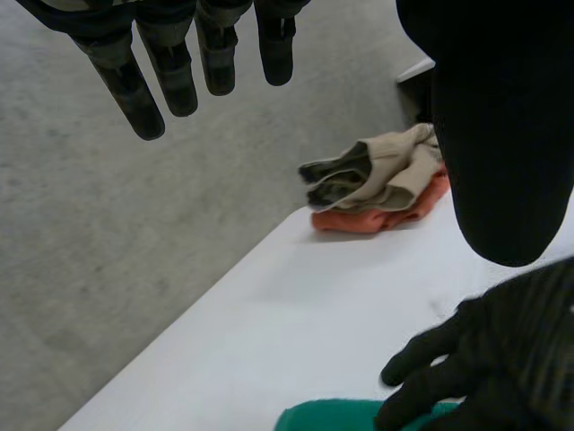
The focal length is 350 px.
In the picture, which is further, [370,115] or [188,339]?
[370,115]

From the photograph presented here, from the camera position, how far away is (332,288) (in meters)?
0.511

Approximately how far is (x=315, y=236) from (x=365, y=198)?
7.04 inches

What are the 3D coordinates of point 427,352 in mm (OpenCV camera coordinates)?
(76, 73, 190)

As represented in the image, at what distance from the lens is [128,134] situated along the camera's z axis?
683 millimetres

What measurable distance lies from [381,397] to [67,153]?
1.998 feet

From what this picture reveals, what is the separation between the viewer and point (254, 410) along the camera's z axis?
0.366m

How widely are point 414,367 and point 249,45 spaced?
969 mm

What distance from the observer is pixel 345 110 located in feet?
4.170

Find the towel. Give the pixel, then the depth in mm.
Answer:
[332,417], 264 mm

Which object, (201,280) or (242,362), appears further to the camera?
(201,280)

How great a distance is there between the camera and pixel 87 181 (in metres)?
0.617

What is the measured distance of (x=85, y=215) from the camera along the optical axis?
0.607m

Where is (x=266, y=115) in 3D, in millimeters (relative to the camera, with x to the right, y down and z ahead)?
(-58, -285, 971)

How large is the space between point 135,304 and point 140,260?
8.1cm

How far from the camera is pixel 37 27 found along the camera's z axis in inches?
23.47

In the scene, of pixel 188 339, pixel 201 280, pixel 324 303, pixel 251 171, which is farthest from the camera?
pixel 251 171

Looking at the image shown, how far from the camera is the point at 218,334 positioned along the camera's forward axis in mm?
551
